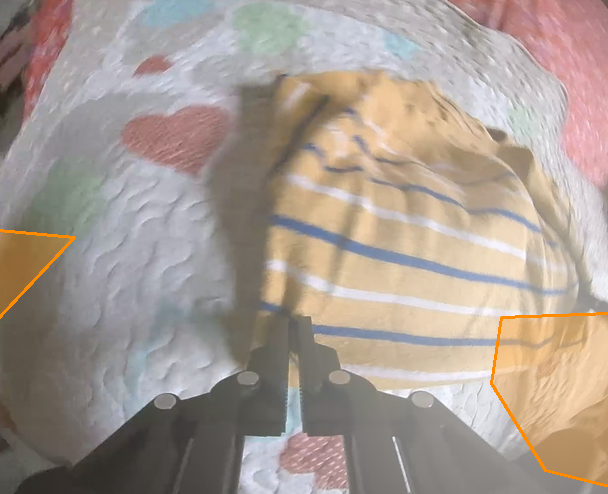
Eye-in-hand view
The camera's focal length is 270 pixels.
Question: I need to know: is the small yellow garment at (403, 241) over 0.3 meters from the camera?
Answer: Nope

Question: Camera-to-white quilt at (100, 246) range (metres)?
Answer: 0.132 meters

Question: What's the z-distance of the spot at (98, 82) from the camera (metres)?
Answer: 0.194 meters

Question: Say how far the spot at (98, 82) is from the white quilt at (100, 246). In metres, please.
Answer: 0.231 meters

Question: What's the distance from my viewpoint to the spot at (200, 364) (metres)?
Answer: 0.123 meters

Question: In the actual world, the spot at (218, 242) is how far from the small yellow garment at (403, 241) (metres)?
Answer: 0.104 meters

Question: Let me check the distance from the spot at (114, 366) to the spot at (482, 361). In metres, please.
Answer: 0.221 meters

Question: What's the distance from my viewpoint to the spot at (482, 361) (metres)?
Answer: 0.128 meters

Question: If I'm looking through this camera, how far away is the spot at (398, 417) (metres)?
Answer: 0.064 meters

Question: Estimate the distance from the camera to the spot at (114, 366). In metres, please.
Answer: 0.111 meters

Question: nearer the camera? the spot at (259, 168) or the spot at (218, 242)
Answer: The spot at (218, 242)

